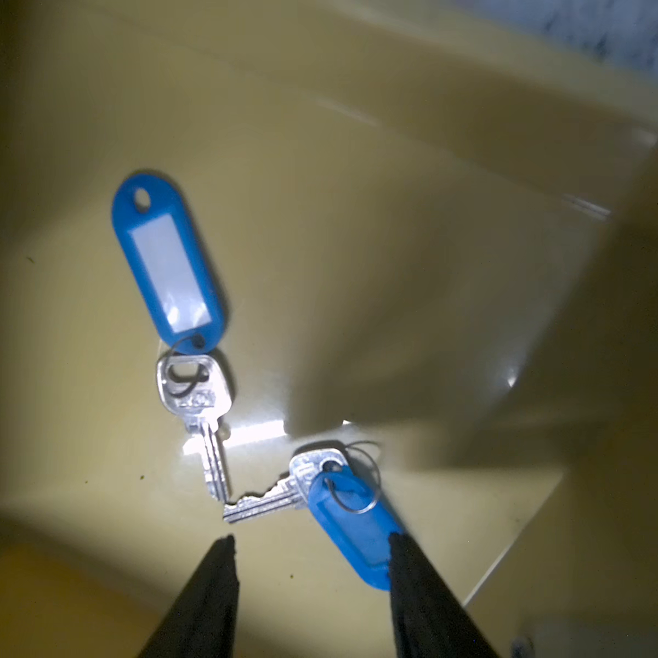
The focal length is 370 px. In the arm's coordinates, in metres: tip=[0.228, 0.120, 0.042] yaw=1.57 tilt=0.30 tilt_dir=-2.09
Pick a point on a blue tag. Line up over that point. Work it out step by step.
Blue tag: pixel (171, 267)
Where the gripper would land: (328, 482)
Gap right in the picture ≈ -0.047 m
Gap up in the picture ≈ 0.063 m
Picture right, in the arm's axes = (cos(yaw), sin(yaw)) = (cos(1.57), sin(1.57)) = (0.001, 1.000)
Picture up, in the arm's axes = (-sin(yaw), cos(yaw)) = (-1.000, 0.001)
Move = gap right × picture right + gap up × picture up = -0.047 × (0.001, 1.000) + 0.063 × (-1.000, 0.001) = (-0.063, -0.047) m
New position = tip + move = (0.228, 0.120) + (-0.063, -0.047) = (0.165, 0.073) m
Length of the move = √((-0.063)² + (-0.047)²) = 0.079 m
Already lined up (within 0.02 m)? 0.079 ≥ 0.02, so no
